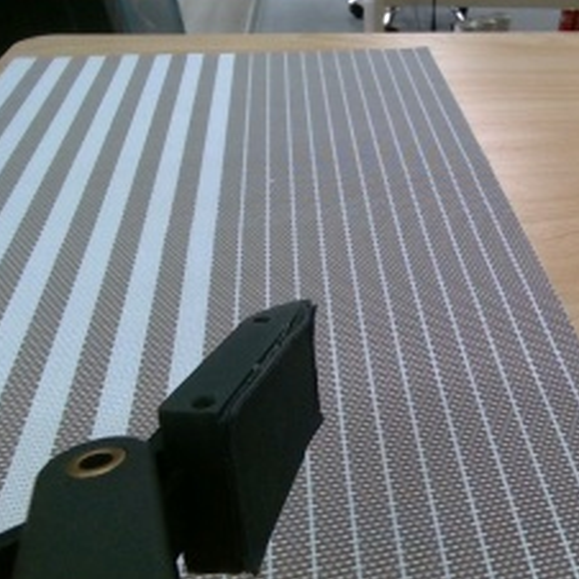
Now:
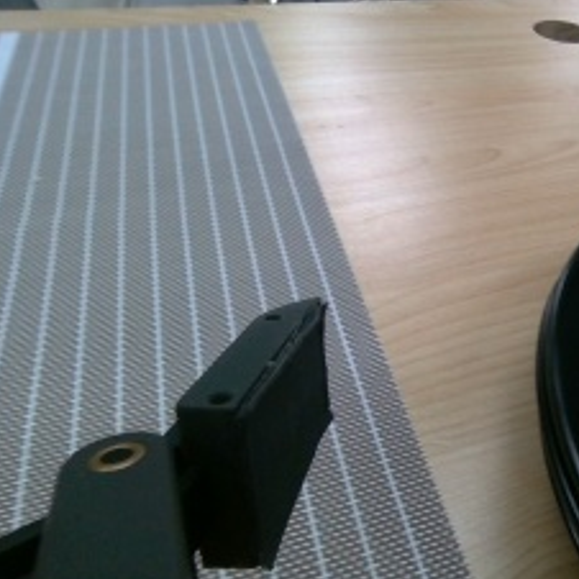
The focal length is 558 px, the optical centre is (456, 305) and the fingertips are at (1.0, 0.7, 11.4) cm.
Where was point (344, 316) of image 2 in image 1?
[549, 321]
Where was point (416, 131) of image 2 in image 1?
out of view
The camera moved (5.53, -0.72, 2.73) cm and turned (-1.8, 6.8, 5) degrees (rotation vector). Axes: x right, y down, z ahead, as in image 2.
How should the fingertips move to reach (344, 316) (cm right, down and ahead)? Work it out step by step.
In image 1: (549, 321)
Lens distortion: small
With the camera's turn undone = (549, 321) rotated by (1.8, -6.8, -5) degrees = (482, 298)
Shift in x = 482 − 344 = 138 px
Pixels from centre = 482 − 456 = 26 px
Depth = (focal length × move right − pixels from centre × move ahead) / shift = (558 × 5.53 − 26 × 2.73) / 138 = (3085.74 − 70.98) / 138 = 3014.76 / 138 = 21.8 cm
Right of the camera = (x − centre x) × depth / focal length = (344 − 456) × 21.8 / 558 = -4.4 cm
Down from the camera = (y − centre y) × depth / focal length = (316 − 305) × 21.8 / 558 = 0.4 cm
Offset = (right, down, depth) − fingertips = (-4.4, 0.4, 21.8) − (1.0, 0.7, 11.4) = (-5.4, -0.3, 10.4) cm
Between the fingers? no
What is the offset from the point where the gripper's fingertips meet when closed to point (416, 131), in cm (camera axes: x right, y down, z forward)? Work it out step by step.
In image 1: out of view, so can't triangulate
Estimated depth ≈ 32.2 cm
Right of the camera = (x − centre x) × depth / focal length = (416 − 456) × 32.2 / 558 = -2.3 cm
Down from the camera = (y − centre y) × depth / focal length = (131 − 305) × 32.2 / 558 = -10.0 cm
Offset = (right, down, depth) − fingertips = (-2.3, -10.0, 32.2) − (1.0, 0.7, 11.4) = (-3.3, -10.7, 20.8) cm
Between the fingers? no
